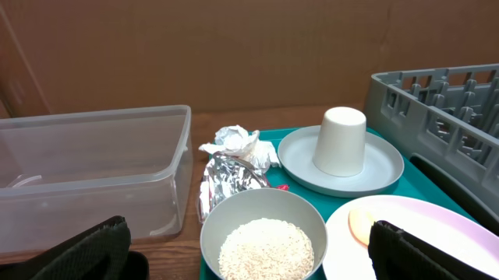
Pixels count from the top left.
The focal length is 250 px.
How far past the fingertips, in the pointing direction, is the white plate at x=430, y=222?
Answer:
14.3 centimeters from the fingertips.
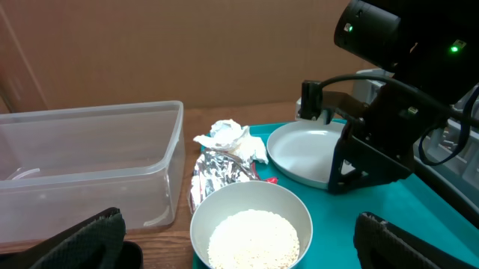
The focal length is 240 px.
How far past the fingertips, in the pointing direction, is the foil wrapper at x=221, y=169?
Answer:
20.2 centimeters from the fingertips.
